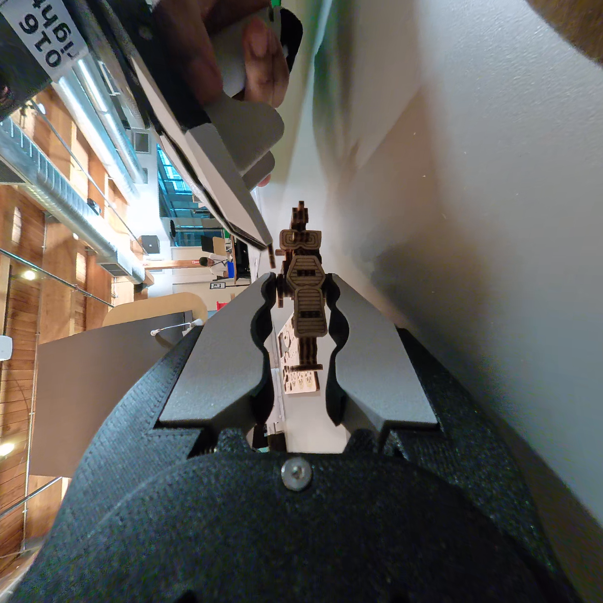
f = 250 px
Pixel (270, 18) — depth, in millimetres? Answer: 158 millimetres or so.
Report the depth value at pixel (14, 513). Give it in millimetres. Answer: Estimated at 2966 millimetres.
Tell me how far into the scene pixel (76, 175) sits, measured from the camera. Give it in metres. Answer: About 4.175 metres from the camera.
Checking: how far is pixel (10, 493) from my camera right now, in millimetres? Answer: Roughly 2952 millimetres.
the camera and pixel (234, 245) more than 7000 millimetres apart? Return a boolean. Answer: false
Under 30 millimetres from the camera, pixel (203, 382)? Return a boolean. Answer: false
